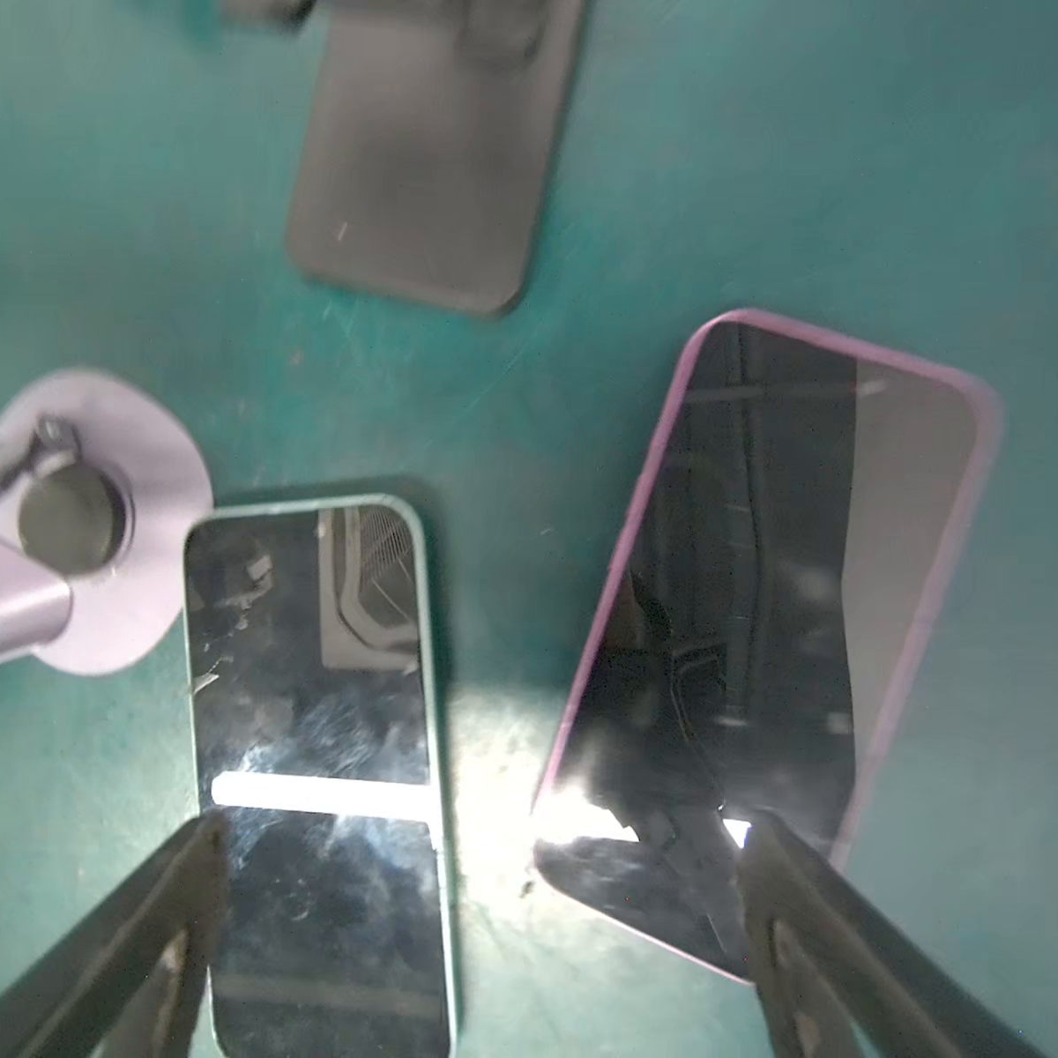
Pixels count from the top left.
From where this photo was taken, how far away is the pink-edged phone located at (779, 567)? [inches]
5.8 in.
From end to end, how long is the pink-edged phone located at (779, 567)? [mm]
150 mm.
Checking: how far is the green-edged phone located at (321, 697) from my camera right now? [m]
0.170 m.
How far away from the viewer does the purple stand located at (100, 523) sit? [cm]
17.5 cm.
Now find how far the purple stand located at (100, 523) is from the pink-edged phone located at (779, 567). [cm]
18.9 cm.
